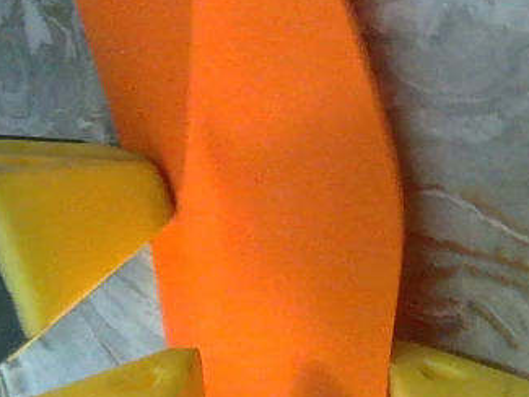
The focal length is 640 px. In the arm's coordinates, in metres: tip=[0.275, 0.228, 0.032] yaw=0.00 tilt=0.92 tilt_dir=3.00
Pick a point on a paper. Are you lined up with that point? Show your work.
Paper: pixel (220, 26)
Spot straight below the gripper: (348, 342)
Gap right in the image ≈ -0.032 m
Gap up in the image ≈ 0.047 m
Image right, in the arm's axes = (cos(yaw), sin(yaw)) = (cos(0.00), sin(0.00)) = (1.000, 0.000)
Image up, in the arm's axes = (-sin(yaw), cos(yaw)) = (0.000, 1.000)
Move = gap right · image right + gap up · image up = -0.032 · (1.000, 0.000) + 0.047 · (0.000, 1.000) = (-0.032, 0.047) m
Goal = tip + move = (0.275, 0.228) + (-0.032, 0.047) = (0.243, 0.275) m
Distance to move = √((-0.032)² + 0.047²) = 0.057 m
Lined up (within 0.02 m)? 0.057 ≥ 0.02, so no
